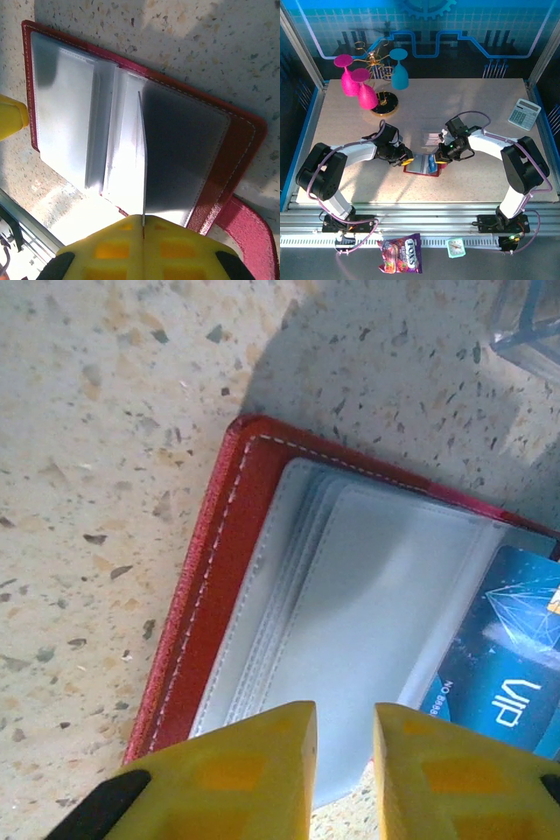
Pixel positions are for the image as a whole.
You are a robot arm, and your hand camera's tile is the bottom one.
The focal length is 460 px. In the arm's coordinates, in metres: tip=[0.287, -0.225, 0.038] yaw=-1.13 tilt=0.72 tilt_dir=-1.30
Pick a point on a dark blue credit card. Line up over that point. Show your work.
Dark blue credit card: at (547, 641)
Spot straight below the gripper: (290, 672)
Gap right in the picture ≈ 0.088 m
Gap up in the picture ≈ -0.029 m (measured in the arm's xy plane; from this camera angle, the point appears above the landing spot)
Picture right, in the arm's axes = (cos(yaw), sin(yaw)) = (cos(-1.13), sin(-1.13)) = (0.427, -0.904)
Picture up, in the arm's axes = (-sin(yaw), cos(yaw)) = (0.904, 0.427)
Move = gap right · picture right + gap up · picture up = 0.088 · (0.427, -0.904) + (-0.029) · (0.904, 0.427) = (0.011, -0.092) m
New position = tip + move = (0.287, -0.225) + (0.011, -0.092) = (0.298, -0.317) m
Length of the move = √(0.011² + (-0.092)²) = 0.093 m
Lined up before moving (within 0.02 m)? 0.093 ≥ 0.02, so no
